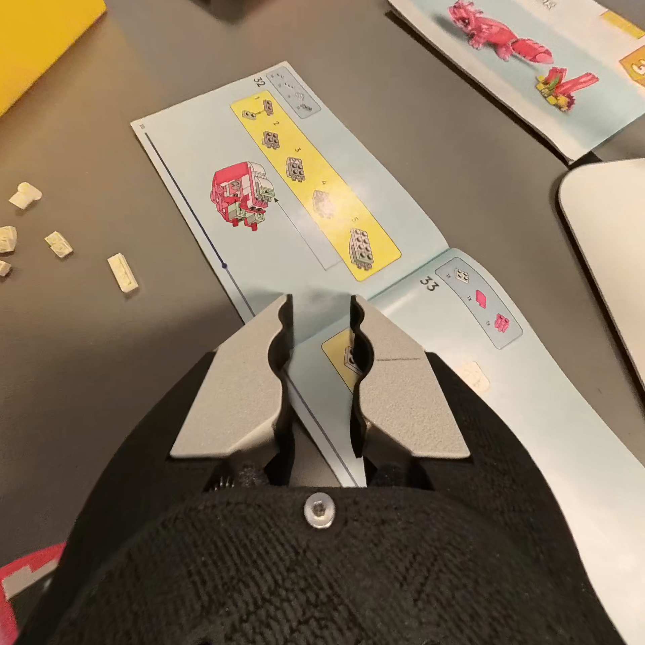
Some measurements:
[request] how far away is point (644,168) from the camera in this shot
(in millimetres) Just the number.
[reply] 172
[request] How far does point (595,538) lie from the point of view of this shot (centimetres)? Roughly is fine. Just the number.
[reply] 12
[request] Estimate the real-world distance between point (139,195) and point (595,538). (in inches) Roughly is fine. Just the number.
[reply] 12
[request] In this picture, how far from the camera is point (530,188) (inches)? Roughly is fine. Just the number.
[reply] 7
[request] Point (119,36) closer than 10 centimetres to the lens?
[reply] no
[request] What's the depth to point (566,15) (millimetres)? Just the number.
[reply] 213
